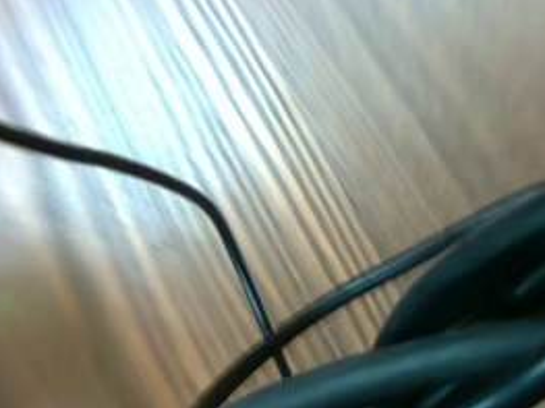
quick check: the surface at x=247, y=272 or the surface at x=498, y=359 closer to cam?
Options: the surface at x=247, y=272 | the surface at x=498, y=359
the surface at x=498, y=359
quick check: the surface at x=500, y=351 or the surface at x=260, y=355 closer to cam?
Options: the surface at x=500, y=351 | the surface at x=260, y=355
the surface at x=500, y=351
quick check: the surface at x=349, y=404 or the surface at x=442, y=11 closer to cam?
Options: the surface at x=442, y=11 | the surface at x=349, y=404
the surface at x=349, y=404
For the log: distance between the surface at x=483, y=119 and the surface at x=500, y=351?
Options: 6 inches | 27 inches | 17 inches | 10 inches
6 inches
What is the distance between the camera and the surface at x=483, y=119?
Options: 18 inches | 9 inches
9 inches
